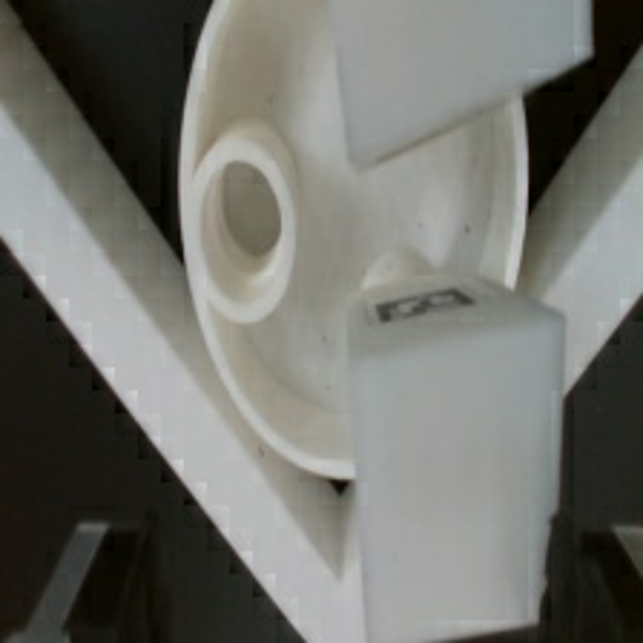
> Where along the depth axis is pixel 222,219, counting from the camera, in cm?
Its depth is about 15.4 centimeters.
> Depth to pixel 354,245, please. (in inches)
Roughly 6.1 inches from the viewpoint.
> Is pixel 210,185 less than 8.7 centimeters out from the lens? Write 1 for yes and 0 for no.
0
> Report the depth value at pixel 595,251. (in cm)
Approximately 13.2 centimeters.
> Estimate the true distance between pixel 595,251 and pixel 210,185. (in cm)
Just about 11.3 centimeters.
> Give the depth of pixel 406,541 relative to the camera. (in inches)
Estimated at 3.2 inches.
